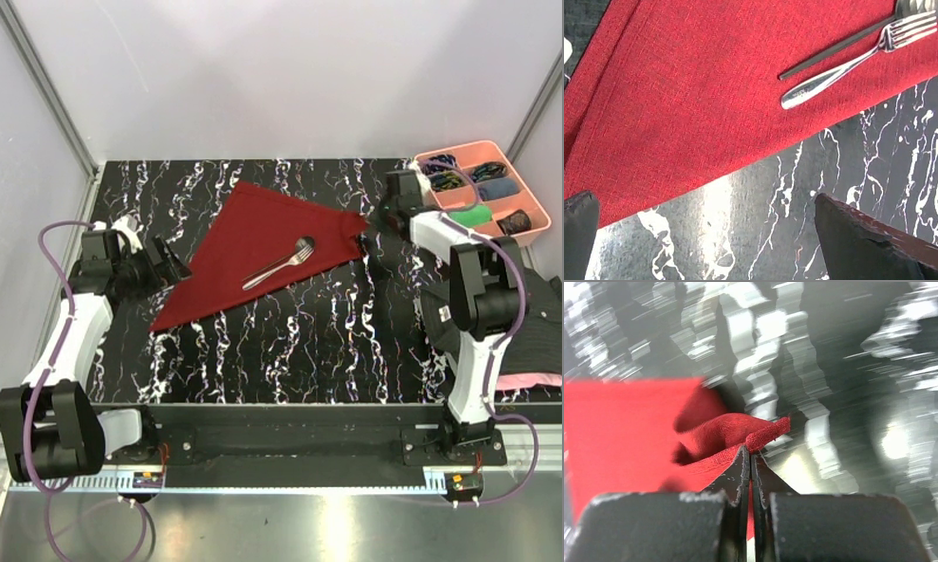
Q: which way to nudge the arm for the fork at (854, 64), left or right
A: Right for the fork at (854, 64).
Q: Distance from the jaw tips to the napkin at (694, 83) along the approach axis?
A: 126 millimetres along the approach axis.
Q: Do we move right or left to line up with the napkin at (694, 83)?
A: Confirmed: left.
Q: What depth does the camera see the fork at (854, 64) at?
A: About 332 millimetres.
